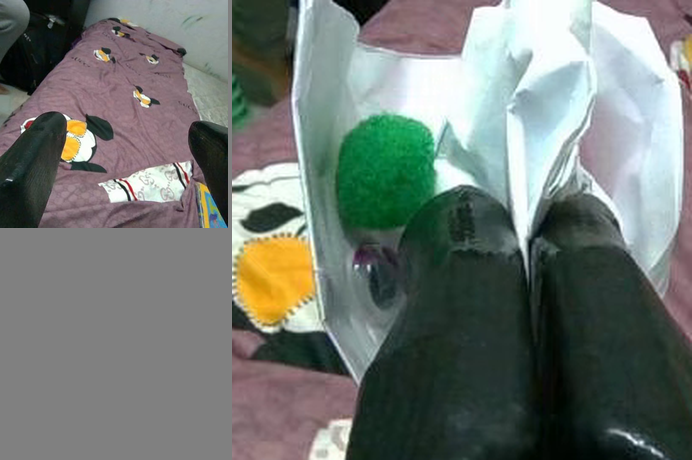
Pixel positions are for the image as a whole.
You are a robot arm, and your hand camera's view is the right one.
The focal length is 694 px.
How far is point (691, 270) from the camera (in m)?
0.47
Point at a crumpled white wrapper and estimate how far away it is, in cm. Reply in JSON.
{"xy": [572, 79], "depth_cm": 8.6}
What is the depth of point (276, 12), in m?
1.11
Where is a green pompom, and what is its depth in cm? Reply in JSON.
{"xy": [385, 168], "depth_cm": 10.5}
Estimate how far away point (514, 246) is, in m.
0.08
